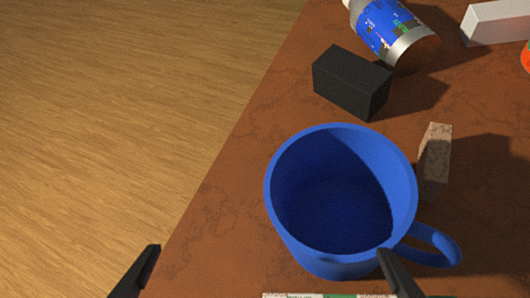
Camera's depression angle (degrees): 58 deg
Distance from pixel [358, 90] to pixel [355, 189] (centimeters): 9 cm
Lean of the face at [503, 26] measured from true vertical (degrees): 0 deg
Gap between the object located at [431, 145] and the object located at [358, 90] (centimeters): 5 cm
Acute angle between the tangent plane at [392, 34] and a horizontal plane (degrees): 39 deg
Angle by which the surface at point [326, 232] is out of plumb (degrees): 90 deg
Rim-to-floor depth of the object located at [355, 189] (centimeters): 9 cm
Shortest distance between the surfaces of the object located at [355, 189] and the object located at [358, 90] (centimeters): 7 cm
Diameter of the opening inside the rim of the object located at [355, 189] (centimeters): 9 cm
